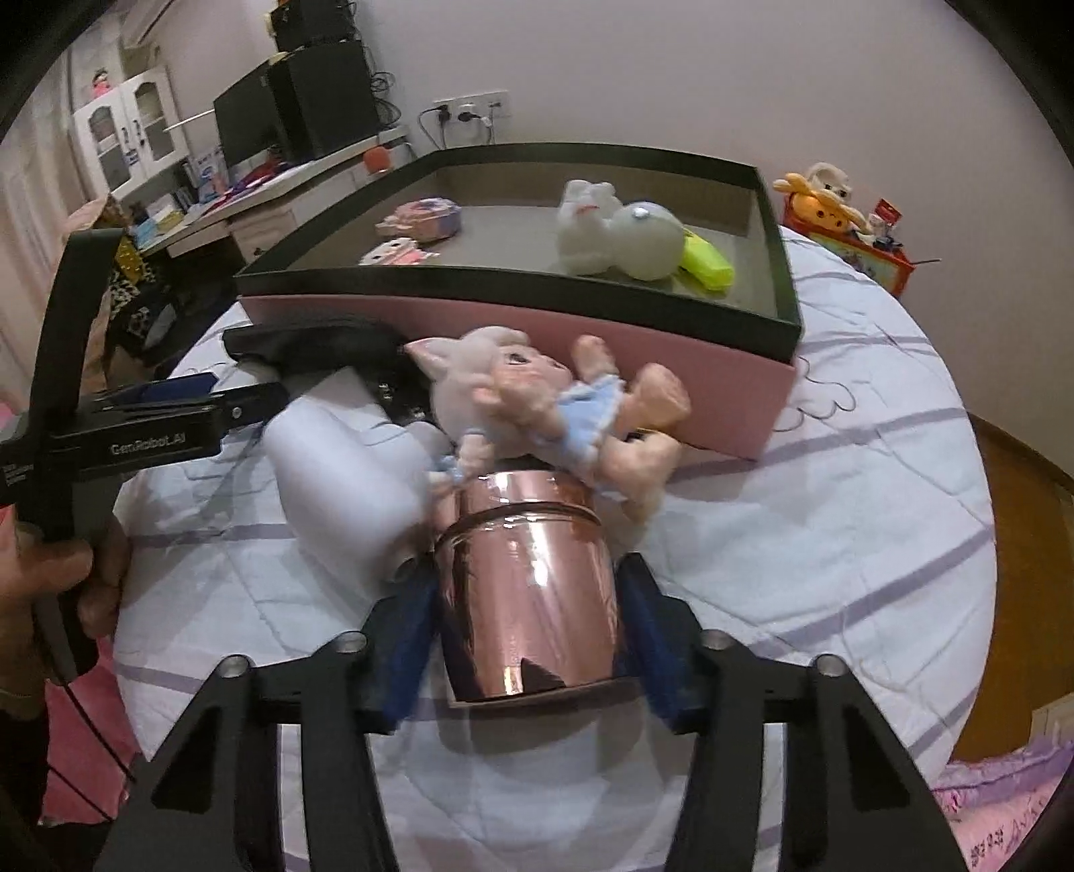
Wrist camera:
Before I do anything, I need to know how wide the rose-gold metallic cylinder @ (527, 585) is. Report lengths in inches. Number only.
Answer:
1.6
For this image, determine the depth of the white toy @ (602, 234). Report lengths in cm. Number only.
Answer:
18.8
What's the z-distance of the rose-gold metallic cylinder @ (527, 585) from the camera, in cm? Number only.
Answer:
8.8
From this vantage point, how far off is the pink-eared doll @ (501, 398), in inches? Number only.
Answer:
4.1
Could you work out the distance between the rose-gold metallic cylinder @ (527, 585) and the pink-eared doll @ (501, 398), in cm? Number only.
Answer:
4.7
